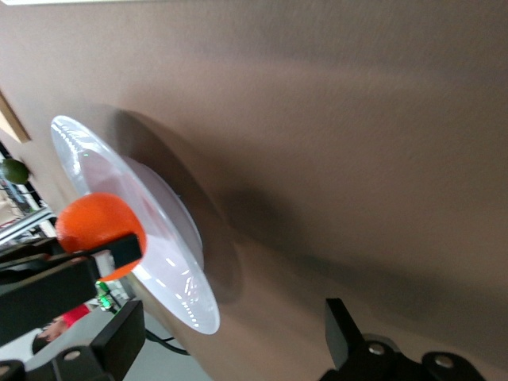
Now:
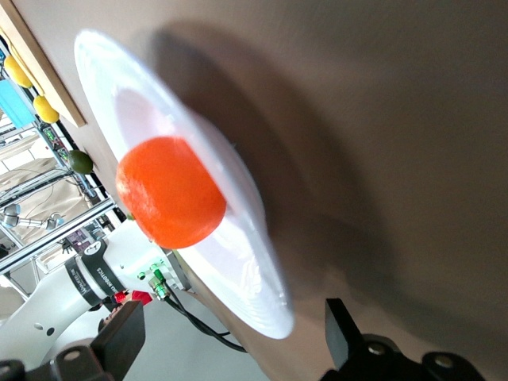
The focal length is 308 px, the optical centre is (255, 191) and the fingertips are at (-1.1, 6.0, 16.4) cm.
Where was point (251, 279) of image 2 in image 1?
[191, 291]
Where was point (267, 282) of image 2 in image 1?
[202, 293]
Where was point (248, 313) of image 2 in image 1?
[188, 317]
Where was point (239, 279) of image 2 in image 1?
[182, 291]
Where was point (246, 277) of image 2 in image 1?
[188, 289]
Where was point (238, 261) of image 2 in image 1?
[182, 276]
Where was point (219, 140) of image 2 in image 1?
[165, 190]
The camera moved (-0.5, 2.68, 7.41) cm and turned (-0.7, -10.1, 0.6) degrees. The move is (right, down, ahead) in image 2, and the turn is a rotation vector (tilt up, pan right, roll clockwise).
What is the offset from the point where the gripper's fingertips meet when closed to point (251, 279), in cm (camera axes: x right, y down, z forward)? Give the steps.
Match in image 1: (191, 291)
Lens distortion: small
With the camera's turn undone = (191, 291) rotated by (0.7, 10.1, -0.6) degrees = (247, 285)
Parallax in y = 285 - 279 = 6 px, too small to triangulate
Estimated depth ≈ 20.3 cm
Right of the camera = (x - centre x) · depth / focal length = (251 - 255) · 20.3 / 308 = -0.3 cm
Down from the camera = (y - centre y) · depth / focal length = (279 - 191) · 20.3 / 308 = 5.8 cm
Offset = (right, down, depth) - fingertips = (-0.3, 5.8, 20.3) - (-1.1, 6.0, 16.4) = (0.8, -0.2, 3.9) cm
Between the fingers? no
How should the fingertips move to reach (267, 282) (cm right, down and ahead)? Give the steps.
Match in image 1: (202, 293)
Lens distortion: small, but there's too little parallax to triangulate reliably
Estimated depth ≈ 15.3 cm
Right of the camera = (x - centre x) · depth / focal length = (267 - 255) · 15.3 / 308 = 0.6 cm
Down from the camera = (y - centre y) · depth / focal length = (282 - 191) · 15.3 / 308 = 4.5 cm
Offset = (right, down, depth) - fingertips = (0.6, 4.5, 15.3) - (-1.1, 6.0, 16.4) = (1.7, -1.5, -1.1) cm
Between the fingers? maybe
